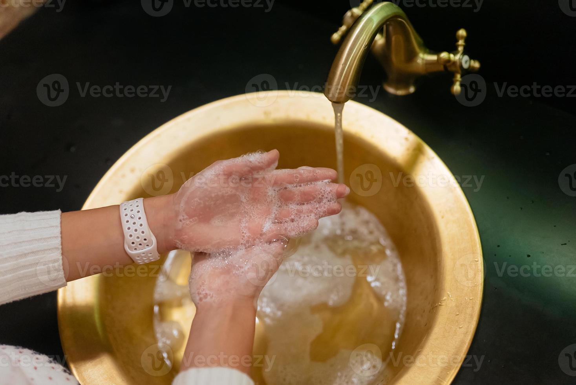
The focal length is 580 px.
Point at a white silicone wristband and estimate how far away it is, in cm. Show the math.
Pixel: (138, 232)
Endpoints: (128, 200), (145, 263)
Apparent size = √((145 - 128)² + (263 - 200)²) = 65 px
Actual size ≈ 6.0 cm
Depth = focal length · actual size / apparent size = 580 · 6.0 / 65 = 53.5 cm
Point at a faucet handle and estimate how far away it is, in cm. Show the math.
Pixel: (458, 61)
Endpoints: (456, 94), (460, 28)
Apparent size = √((460 - 456)² + (94 - 28)²) = 66 px
Actual size ≈ 5.9 cm
Depth = focal length · actual size / apparent size = 580 · 5.9 / 66 = 51.8 cm
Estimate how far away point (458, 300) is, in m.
0.497
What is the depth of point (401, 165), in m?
0.564
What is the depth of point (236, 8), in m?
0.684
